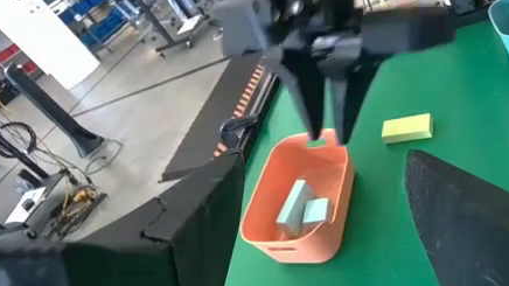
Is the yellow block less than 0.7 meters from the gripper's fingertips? Yes.
